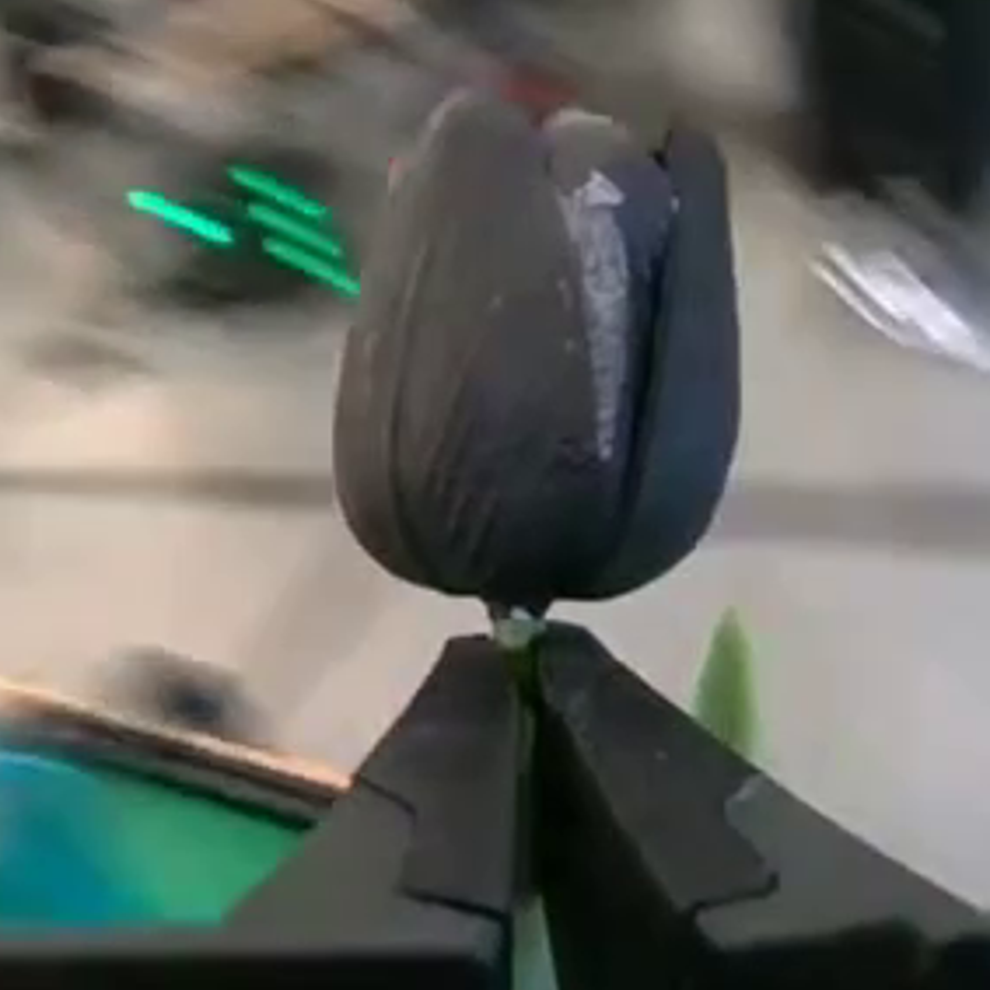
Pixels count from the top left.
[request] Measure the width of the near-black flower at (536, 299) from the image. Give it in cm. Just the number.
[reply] 3.5
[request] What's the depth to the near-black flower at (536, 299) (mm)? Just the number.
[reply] 98
